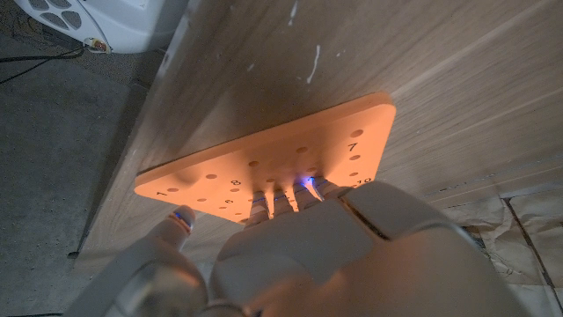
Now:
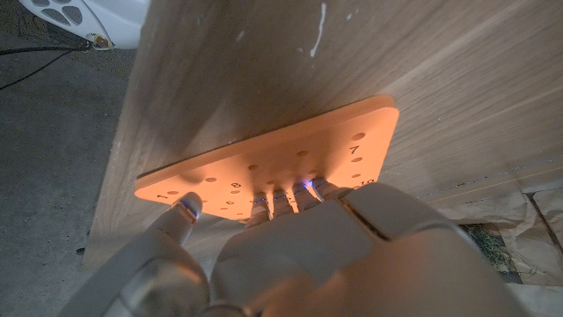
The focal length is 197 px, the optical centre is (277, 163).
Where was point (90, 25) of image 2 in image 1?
[89, 29]
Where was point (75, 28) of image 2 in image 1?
[73, 32]
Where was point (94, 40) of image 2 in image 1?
[92, 44]
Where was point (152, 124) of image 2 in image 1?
[165, 133]
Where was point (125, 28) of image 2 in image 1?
[124, 34]
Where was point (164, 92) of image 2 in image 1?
[179, 105]
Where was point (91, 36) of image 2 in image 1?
[90, 40]
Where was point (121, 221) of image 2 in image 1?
[122, 224]
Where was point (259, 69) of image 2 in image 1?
[266, 87]
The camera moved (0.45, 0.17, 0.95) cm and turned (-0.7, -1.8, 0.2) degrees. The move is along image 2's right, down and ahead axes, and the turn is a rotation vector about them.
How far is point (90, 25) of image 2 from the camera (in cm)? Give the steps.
In image 1: (89, 29)
Lens distortion: small, but non-square pixels can throw off triangulation
Depth ≈ 26.6 cm
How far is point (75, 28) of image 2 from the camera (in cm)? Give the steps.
In image 1: (73, 32)
Lens distortion: small, but non-square pixels can throw off triangulation
Depth ≈ 26.9 cm
